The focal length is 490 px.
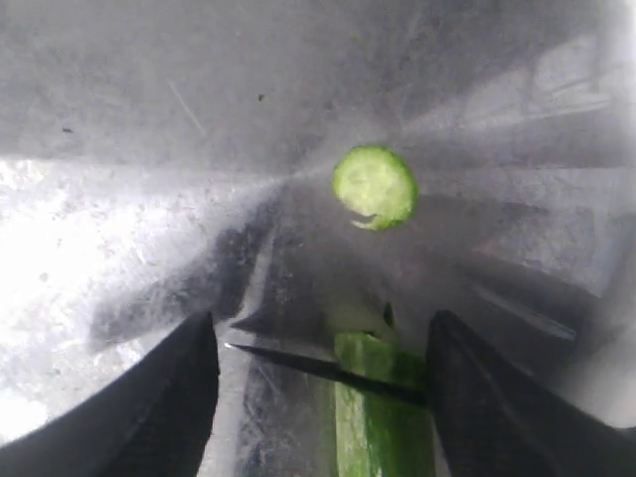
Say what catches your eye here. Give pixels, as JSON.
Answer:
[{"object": "vegetable", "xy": [383, 418]}]

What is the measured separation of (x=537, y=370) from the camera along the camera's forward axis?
0.472ft

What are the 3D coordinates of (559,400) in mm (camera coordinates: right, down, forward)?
(39, 30, 79)

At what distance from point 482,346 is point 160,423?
0.061 m

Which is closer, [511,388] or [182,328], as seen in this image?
[511,388]

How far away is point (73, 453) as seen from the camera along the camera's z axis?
2.50 inches

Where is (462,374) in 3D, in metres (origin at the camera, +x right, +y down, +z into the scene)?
(0.028, 0.031, 0.095)

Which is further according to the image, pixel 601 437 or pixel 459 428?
pixel 459 428

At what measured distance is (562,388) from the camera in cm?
14.5

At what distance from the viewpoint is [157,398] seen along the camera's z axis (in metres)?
0.082

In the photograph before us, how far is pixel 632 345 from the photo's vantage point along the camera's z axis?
0.493 ft

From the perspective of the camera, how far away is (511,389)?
0.082 metres

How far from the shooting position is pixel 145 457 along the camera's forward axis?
0.249 ft

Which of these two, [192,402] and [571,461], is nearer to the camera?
[571,461]

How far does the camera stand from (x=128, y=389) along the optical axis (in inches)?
3.24

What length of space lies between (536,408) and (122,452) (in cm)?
6.1

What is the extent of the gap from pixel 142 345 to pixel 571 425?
101 millimetres

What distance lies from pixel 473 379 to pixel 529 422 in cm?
1.9
